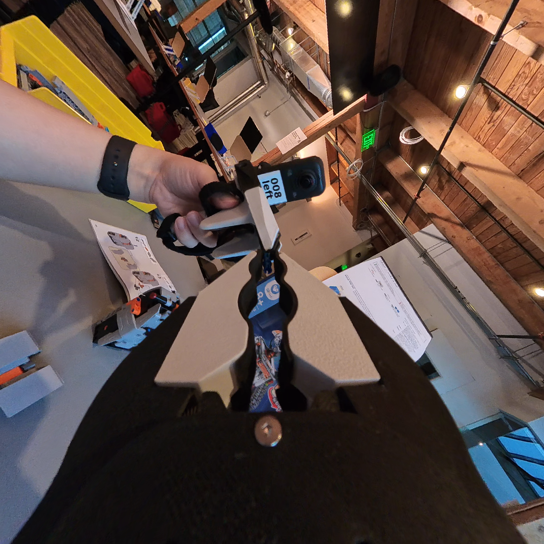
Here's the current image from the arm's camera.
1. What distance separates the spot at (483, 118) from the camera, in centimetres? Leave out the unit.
255.5
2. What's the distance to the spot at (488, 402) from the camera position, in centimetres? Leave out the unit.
358.9
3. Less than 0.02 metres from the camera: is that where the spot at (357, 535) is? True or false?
False.
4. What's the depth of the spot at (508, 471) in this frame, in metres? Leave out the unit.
3.436
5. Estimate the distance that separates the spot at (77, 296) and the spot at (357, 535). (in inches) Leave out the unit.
15.1
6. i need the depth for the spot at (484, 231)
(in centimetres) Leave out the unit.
338.5
